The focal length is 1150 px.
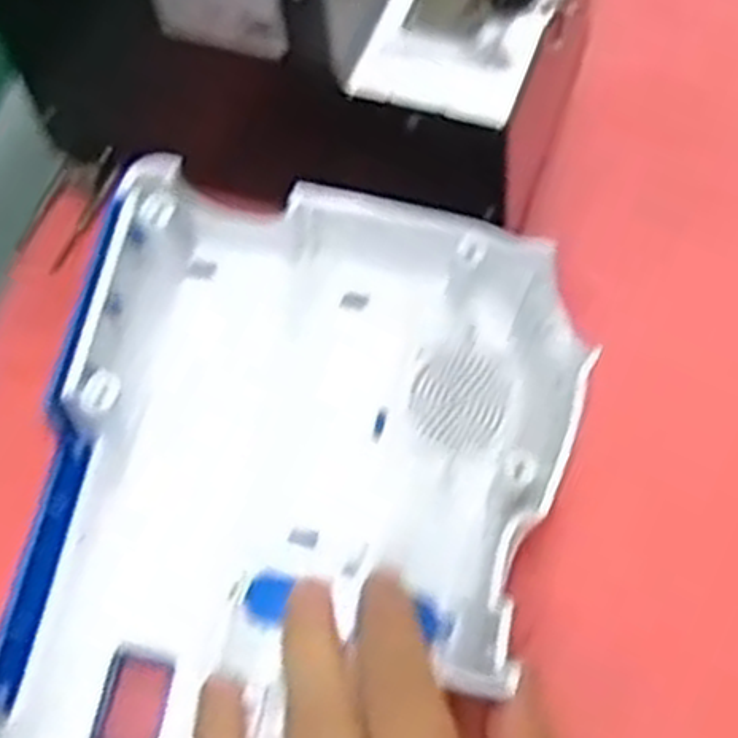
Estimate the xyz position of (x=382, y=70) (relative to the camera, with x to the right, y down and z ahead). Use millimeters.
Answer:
(4, -94, 354)

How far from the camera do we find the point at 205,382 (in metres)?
0.367

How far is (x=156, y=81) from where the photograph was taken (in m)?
0.430

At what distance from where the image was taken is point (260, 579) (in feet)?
1.087

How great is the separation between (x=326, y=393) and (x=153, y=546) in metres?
0.067

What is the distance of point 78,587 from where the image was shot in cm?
34.8

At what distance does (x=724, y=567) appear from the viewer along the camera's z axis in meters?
0.369

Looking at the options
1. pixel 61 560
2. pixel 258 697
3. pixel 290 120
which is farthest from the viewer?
pixel 290 120

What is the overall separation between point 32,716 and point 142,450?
7.8 centimetres

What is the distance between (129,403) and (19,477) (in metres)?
0.047

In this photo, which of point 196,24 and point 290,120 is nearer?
point 196,24

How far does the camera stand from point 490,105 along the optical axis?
342 millimetres

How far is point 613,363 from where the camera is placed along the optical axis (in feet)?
1.294

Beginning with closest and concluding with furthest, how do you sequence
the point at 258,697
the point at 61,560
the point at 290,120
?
the point at 258,697, the point at 61,560, the point at 290,120

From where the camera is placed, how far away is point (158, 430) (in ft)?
1.185

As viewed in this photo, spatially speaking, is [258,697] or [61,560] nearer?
[258,697]

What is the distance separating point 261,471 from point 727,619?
154 mm

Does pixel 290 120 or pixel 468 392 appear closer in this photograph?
pixel 468 392

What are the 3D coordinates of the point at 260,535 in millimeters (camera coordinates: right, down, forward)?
(-31, 48, 345)

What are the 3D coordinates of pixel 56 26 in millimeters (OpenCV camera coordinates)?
(-108, -119, 401)

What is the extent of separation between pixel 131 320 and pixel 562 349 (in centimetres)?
13.7

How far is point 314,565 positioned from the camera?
0.341 metres

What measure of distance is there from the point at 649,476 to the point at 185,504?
0.150 meters
